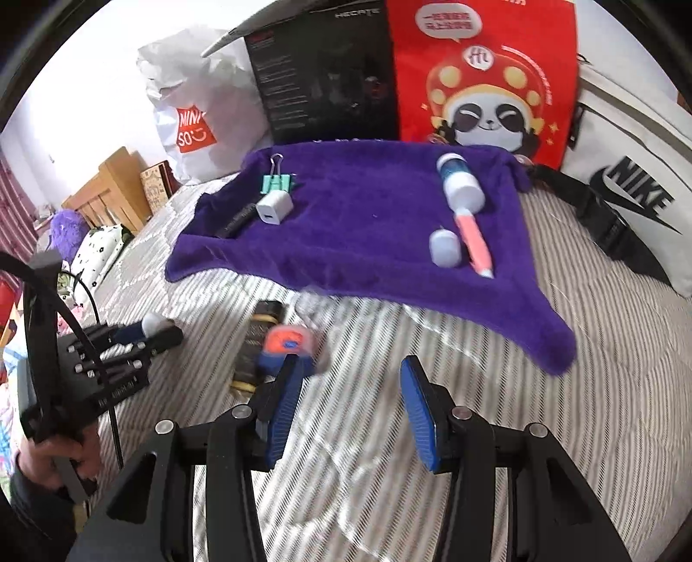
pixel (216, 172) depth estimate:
39.3 cm
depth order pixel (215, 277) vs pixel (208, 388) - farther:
Pixel (215, 277)
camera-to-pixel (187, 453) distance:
6.1 cm
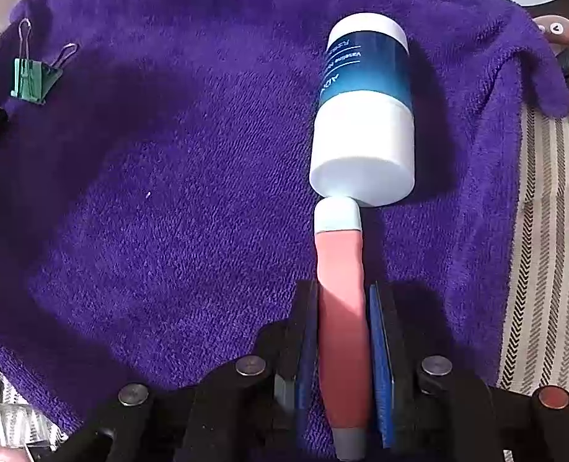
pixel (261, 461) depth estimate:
11.0 cm
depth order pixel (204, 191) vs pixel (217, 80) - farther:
Pixel (217, 80)
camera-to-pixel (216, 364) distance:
12.7 cm
